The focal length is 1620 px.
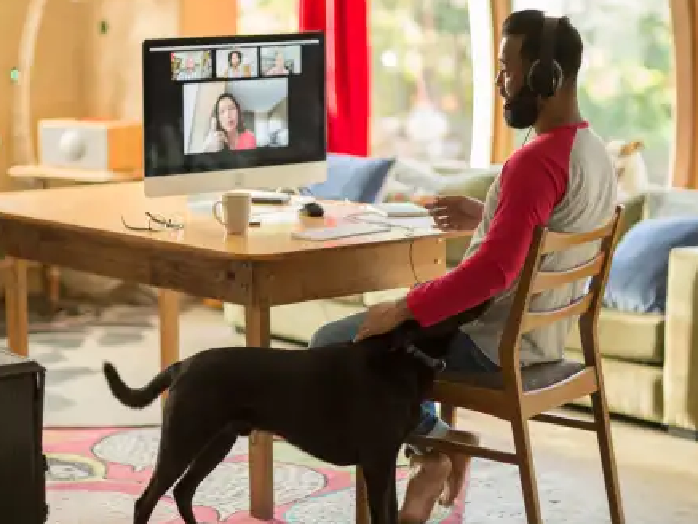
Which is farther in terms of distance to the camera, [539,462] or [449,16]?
[449,16]

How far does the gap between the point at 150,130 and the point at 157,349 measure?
194 centimetres

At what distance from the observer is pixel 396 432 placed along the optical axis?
12.3ft

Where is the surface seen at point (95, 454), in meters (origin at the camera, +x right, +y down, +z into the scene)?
(-0.78, 0.59, 4.94)

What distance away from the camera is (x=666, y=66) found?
663cm

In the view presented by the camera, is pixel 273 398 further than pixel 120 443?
No

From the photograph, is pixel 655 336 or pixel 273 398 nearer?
pixel 273 398

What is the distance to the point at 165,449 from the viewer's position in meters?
3.81

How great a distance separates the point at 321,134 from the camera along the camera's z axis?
16.5 ft

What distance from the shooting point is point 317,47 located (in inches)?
196

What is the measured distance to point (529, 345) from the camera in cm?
407

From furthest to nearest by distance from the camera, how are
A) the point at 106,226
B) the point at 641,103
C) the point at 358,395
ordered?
1. the point at 641,103
2. the point at 106,226
3. the point at 358,395

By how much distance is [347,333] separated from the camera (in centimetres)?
413

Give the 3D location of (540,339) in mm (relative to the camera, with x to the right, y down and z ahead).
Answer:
(480, 194, 4071)

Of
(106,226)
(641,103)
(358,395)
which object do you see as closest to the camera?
(358,395)

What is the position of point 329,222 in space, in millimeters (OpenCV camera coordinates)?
(-55, -112, 4636)

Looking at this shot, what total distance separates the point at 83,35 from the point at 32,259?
3184 millimetres

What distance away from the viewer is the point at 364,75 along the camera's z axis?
293 inches

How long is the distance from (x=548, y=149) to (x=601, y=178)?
201 mm

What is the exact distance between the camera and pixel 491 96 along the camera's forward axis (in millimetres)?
7459

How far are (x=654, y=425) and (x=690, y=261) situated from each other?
58 centimetres

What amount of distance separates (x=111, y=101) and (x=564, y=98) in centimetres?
425

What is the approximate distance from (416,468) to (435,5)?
12.3ft
